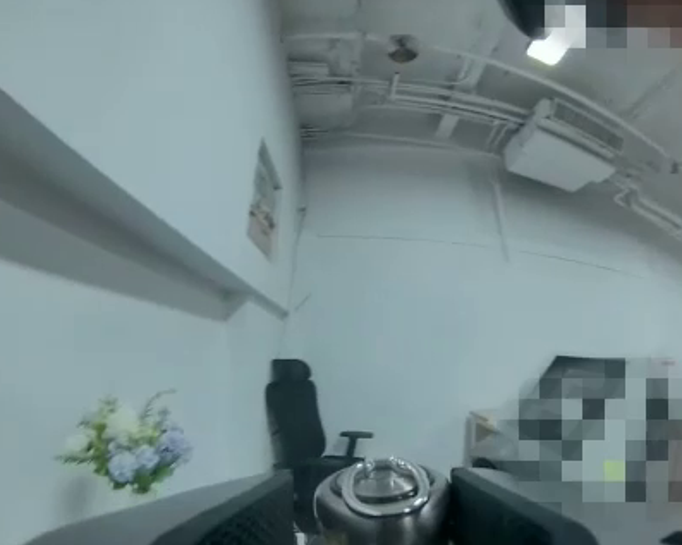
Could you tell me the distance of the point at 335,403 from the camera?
177.3cm

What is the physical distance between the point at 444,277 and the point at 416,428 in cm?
126.0

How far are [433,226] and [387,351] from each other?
3.840ft

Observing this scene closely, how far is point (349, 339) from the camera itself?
1.93 metres

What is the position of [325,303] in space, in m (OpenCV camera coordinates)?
(-0.122, 0.236, 2.020)

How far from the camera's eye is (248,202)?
1218 mm

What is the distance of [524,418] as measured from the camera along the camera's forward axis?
0.322 ft

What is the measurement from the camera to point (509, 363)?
5.960 ft

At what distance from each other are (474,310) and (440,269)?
454mm

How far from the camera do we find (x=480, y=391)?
1755mm

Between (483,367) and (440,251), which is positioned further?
(440,251)

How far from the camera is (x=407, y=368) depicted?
72.41 inches

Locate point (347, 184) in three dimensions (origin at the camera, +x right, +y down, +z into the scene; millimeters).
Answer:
(52, -787, 2370)

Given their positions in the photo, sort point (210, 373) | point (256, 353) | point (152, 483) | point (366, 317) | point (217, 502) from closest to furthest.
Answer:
point (217, 502), point (152, 483), point (210, 373), point (256, 353), point (366, 317)

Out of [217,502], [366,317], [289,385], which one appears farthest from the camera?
[366,317]

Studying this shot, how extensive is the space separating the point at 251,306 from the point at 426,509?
1.38 metres

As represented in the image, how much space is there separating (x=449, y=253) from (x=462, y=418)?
1399mm

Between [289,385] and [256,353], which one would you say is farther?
[289,385]

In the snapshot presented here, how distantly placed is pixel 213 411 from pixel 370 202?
1.97m

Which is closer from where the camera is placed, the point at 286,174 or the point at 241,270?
the point at 241,270

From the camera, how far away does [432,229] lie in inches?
87.43

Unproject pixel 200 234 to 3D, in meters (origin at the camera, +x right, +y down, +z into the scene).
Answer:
(-0.435, -0.130, 0.793)

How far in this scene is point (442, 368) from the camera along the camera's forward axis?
182.9 cm
